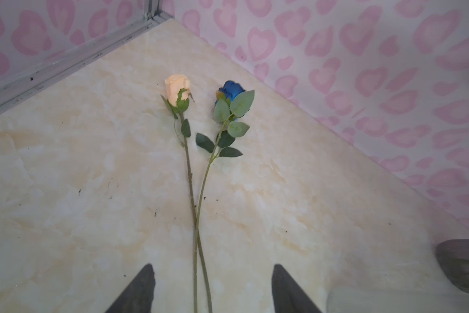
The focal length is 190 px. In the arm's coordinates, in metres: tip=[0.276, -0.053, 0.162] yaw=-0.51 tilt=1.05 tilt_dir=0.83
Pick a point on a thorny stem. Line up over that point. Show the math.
Thorny stem: at (193, 206)
Where the gripper would land: (159, 284)
Offset right in the picture ~ 0.035 m
Offset up in the picture ~ 0.092 m
Picture right, in the arm's axes = (cos(yaw), sin(yaw)) = (cos(-0.51), sin(-0.51)) = (0.873, -0.488)
Picture up, in the arm's axes = (-sin(yaw), cos(yaw)) = (0.488, 0.873)
Move = offset right * picture right + offset up * picture up = 0.035 * (0.873, -0.488) + 0.092 * (0.488, 0.873) = (0.075, 0.063) m
Target = tip + move = (0.276, -0.053) + (0.075, 0.063) = (0.351, 0.010) m
Distance to move = sqrt(0.075**2 + 0.063**2) = 0.098 m
Already lined up (within 0.02 m)? 0.098 >= 0.02, so no
